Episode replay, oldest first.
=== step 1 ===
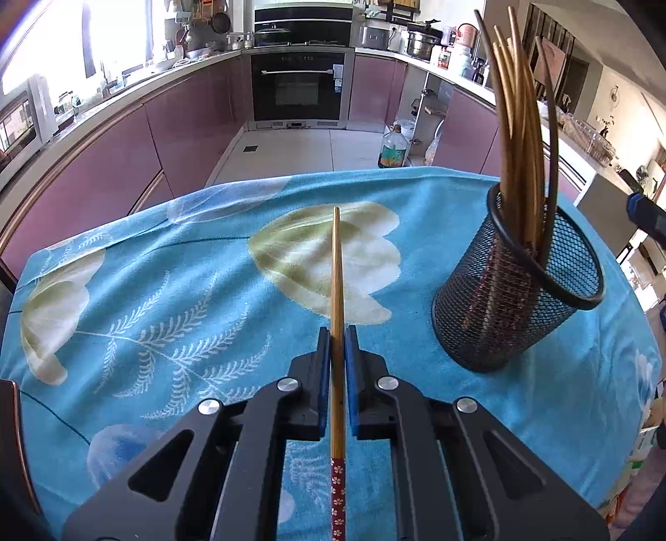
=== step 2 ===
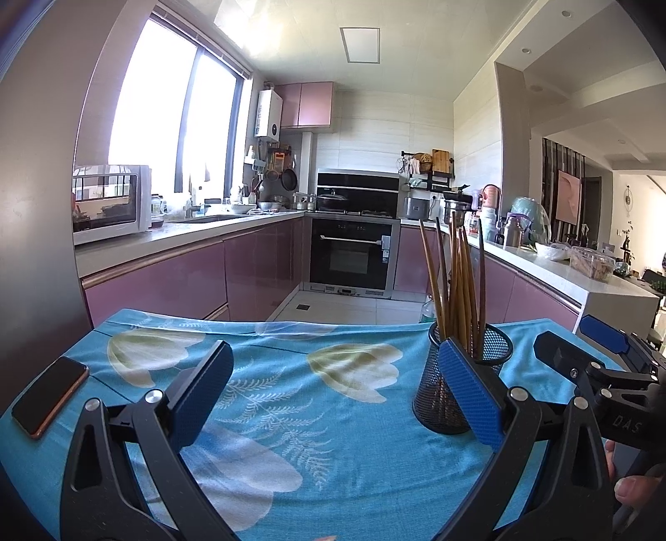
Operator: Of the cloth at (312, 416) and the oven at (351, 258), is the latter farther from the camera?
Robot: Yep
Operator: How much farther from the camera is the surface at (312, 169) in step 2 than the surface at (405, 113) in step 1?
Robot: 1.231 m
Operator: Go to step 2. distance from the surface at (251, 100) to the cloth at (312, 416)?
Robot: Roughly 2.739 m
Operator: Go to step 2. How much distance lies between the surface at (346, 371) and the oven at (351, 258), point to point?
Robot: Roughly 2.213 m
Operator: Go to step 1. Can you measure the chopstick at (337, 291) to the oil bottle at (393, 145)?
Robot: Roughly 1.629 m
